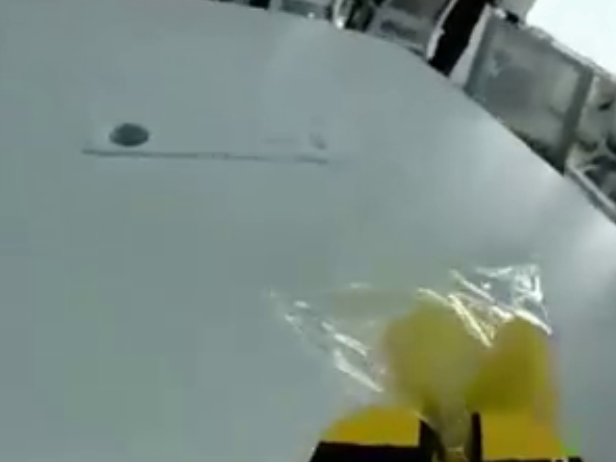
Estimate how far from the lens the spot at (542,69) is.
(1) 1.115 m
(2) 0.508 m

1

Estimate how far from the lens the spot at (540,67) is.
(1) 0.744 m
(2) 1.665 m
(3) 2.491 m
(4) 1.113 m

4

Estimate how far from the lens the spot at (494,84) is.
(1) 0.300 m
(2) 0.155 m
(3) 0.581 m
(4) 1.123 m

4

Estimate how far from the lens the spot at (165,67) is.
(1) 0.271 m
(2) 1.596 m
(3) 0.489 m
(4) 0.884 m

3

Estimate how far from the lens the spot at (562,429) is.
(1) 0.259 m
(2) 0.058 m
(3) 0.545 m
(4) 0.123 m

1

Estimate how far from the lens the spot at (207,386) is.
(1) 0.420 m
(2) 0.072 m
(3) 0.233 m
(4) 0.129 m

3

